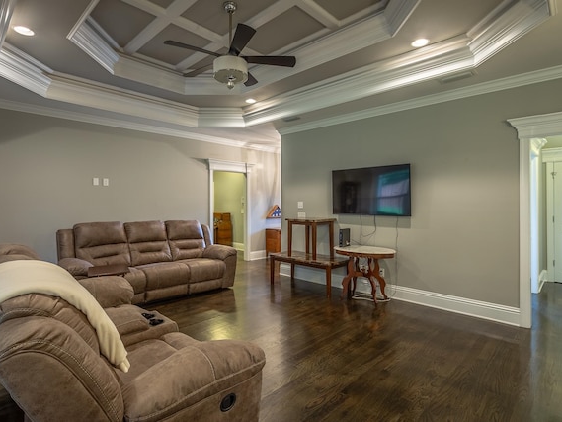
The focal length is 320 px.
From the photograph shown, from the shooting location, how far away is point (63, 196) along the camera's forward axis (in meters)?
4.83

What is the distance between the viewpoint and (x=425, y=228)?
4.08 metres

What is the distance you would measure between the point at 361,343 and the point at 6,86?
4.76 metres

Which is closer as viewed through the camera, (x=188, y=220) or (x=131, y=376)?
(x=131, y=376)

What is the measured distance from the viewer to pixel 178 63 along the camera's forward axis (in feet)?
13.8

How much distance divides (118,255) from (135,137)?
2076mm

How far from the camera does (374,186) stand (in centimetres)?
450

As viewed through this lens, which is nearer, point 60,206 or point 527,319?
point 527,319

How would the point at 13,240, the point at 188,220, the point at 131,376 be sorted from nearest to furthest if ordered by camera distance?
the point at 131,376 → the point at 13,240 → the point at 188,220

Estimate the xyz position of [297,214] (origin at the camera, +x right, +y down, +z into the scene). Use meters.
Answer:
(0.30, 0.07, 5.67)

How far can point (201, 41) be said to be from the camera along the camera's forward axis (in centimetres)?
357

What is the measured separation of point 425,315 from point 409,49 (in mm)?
2923

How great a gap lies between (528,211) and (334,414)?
2.92 metres

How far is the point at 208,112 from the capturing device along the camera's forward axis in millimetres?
5581

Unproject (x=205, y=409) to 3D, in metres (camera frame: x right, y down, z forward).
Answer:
(-0.29, 0.77, 1.27)

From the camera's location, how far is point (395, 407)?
2079 millimetres

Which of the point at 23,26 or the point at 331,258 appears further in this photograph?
the point at 331,258

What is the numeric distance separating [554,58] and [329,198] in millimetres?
3088

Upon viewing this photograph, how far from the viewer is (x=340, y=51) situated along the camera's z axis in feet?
11.3

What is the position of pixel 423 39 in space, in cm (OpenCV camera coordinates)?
(138, -166, 310)

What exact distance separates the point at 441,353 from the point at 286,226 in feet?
11.4

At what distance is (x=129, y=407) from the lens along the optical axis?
1140 mm

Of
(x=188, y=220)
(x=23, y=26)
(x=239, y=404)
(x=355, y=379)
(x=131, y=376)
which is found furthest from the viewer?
(x=188, y=220)
